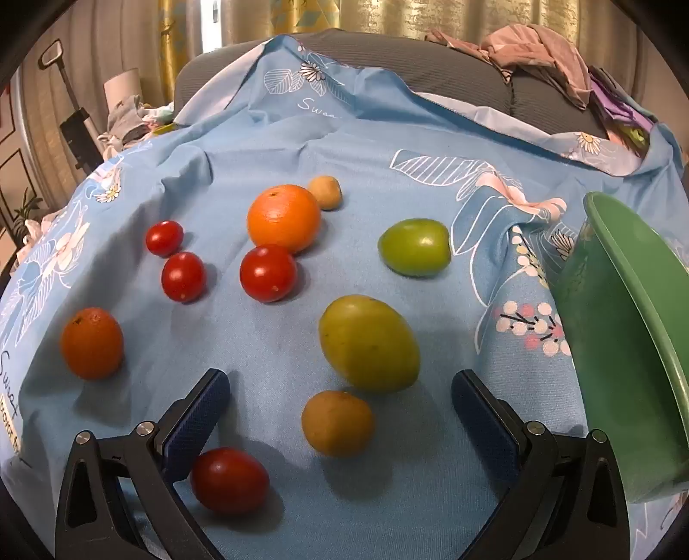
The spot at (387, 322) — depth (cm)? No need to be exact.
Approximately 10 cm.
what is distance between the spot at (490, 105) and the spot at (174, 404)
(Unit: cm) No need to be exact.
Approximately 61 cm.
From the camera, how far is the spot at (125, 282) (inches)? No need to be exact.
Approximately 6 in.
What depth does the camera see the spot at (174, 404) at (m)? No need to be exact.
Approximately 0.07 m.
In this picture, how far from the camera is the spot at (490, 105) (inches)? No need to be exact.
Approximately 14 in.
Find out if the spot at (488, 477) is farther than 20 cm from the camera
No.
